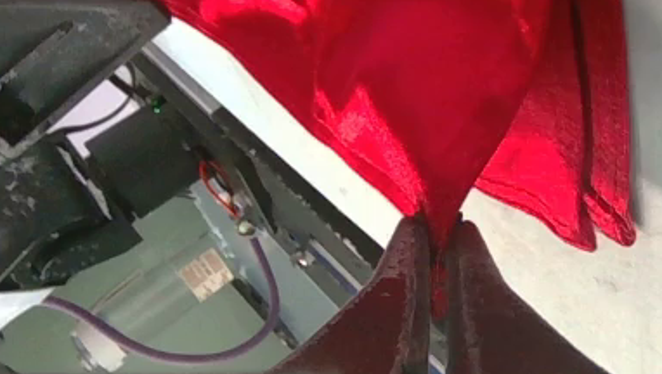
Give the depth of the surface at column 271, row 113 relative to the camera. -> 34.4 centimeters
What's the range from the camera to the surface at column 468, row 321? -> 9.1 centimeters
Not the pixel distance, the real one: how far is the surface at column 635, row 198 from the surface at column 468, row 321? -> 6.2 centimeters
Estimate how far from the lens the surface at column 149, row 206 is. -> 51.6 centimeters
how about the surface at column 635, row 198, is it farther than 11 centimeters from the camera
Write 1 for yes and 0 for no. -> 1
